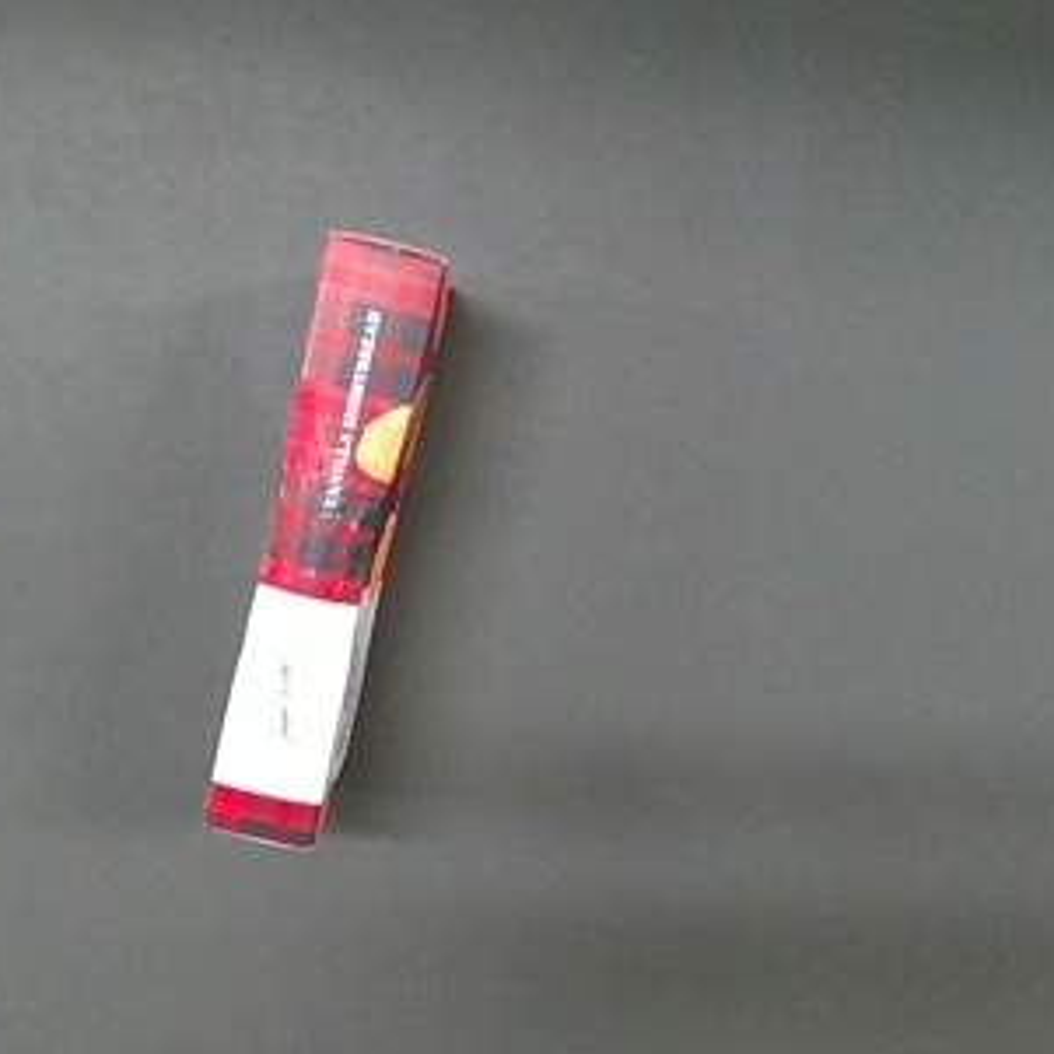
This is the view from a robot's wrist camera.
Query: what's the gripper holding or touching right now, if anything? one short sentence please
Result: nothing that can be seen, since no gripper fingers are in view.
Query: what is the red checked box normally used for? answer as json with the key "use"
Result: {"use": "holding shortbread biscuits"}
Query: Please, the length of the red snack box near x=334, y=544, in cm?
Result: 22.3 cm
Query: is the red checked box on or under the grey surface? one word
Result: on
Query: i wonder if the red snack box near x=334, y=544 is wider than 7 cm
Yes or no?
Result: no
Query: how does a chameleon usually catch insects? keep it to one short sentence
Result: it shoots out its long, sticky tongue to grab them.
